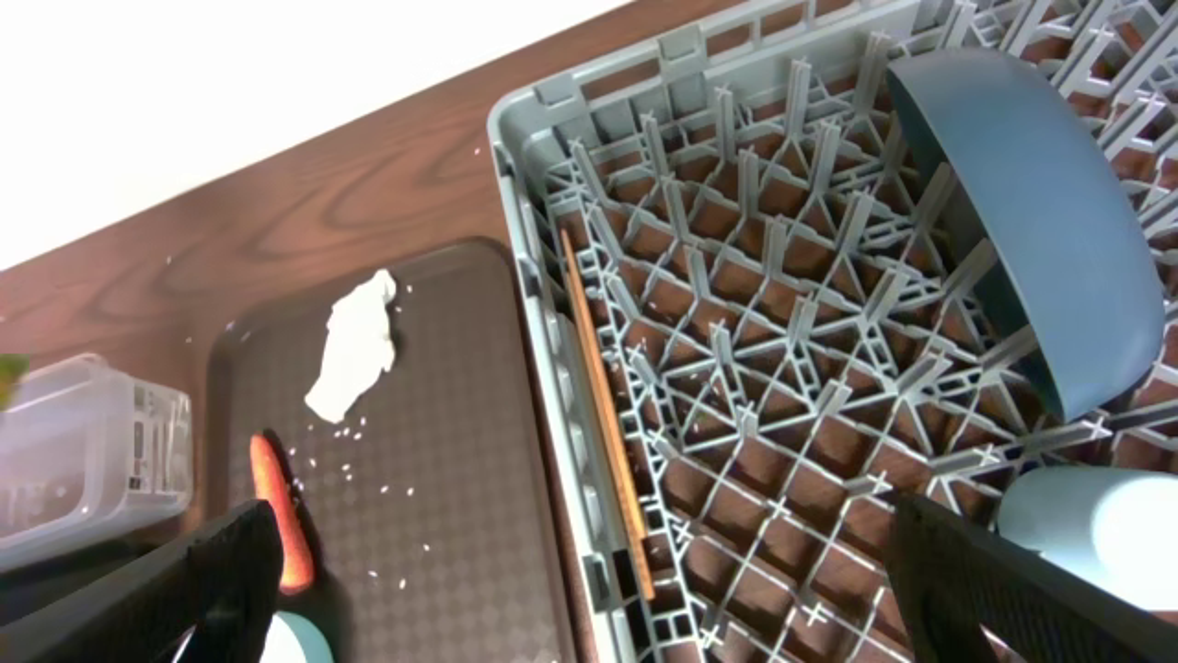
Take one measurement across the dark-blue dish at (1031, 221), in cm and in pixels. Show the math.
Real span ≈ 16.7 cm
Opposite edges: (961, 48), (1122, 393)
Apparent span = √((1122 − 961)² + (393 − 48)²) = 381 px
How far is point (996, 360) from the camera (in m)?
0.362
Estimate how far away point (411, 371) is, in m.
0.500
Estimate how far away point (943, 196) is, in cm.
38.1
